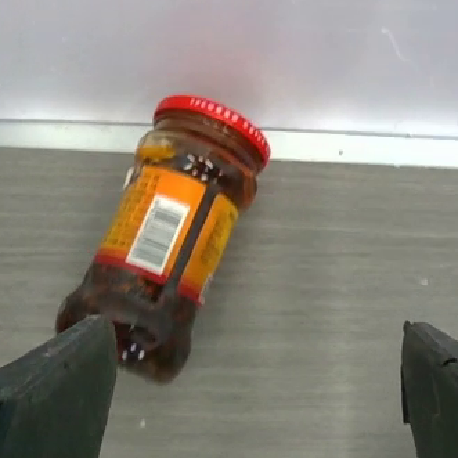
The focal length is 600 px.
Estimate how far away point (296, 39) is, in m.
0.295
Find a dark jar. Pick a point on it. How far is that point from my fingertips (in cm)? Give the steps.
Where the fingertips would meet: pixel (256, 328), depth ≈ 14.9 cm
Dark jar: pixel (204, 152), depth ≈ 30.0 cm
Ahead = object depth − fingertip depth = 30.0 − 14.9 = 15.1 cm
Right of the fingertips ≈ -2.9 cm
Down from the fingertips ≈ -7.0 cm
Distance = √(ahead² + right² + down²) = √(15.1² + (-2.9)² + (-7.0)²) = 16.9 cm
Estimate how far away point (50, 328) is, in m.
0.328
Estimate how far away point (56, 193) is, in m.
0.349
